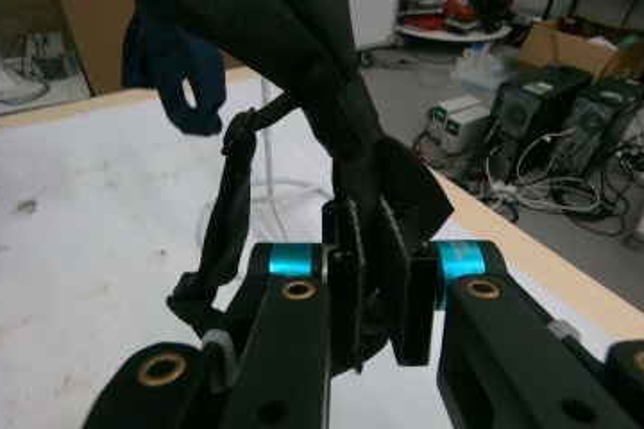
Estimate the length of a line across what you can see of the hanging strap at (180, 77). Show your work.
Actual span ≈ 7.6 cm
Opposite edges: (124, 40), (223, 105)
Apparent span = √((223 − 124)² + (105 − 40)²) = 118 px
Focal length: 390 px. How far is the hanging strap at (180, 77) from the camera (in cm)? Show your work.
Distance from the camera = focal length × actual span ÷ apparent span = 390 × 7.6 ÷ 118 = 25.1 cm
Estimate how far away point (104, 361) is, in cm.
25.8
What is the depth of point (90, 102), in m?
0.57
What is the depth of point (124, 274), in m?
0.31
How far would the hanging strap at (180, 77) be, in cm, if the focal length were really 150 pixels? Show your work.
Distance from the camera = focal length × actual span ÷ apparent span = 150 × 7.6 ÷ 118 = 9.7 cm
